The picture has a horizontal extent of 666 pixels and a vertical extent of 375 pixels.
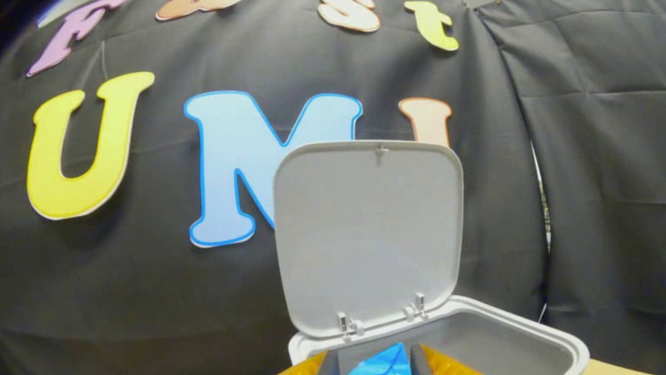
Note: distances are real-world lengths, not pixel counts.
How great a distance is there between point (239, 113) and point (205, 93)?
0.09m

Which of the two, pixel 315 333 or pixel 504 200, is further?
pixel 504 200

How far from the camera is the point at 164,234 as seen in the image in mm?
449

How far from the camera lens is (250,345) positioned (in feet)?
1.52

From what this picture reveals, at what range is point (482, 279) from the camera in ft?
2.19

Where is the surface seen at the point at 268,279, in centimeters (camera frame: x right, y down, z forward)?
(-12.8, 19.9, 51.0)

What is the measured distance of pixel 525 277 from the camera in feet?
2.34

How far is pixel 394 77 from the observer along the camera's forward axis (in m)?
0.69

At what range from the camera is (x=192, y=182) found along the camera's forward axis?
1.607ft

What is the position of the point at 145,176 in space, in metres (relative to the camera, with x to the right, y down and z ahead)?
(-0.357, -0.039, 0.451)

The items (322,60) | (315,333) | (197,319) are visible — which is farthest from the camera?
(322,60)

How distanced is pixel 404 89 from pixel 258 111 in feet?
1.28

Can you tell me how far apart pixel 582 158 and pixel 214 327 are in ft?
3.33

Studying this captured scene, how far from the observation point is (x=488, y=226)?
2.325ft

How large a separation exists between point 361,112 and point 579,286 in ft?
2.67

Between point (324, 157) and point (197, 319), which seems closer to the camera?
point (324, 157)

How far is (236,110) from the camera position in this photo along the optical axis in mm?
531
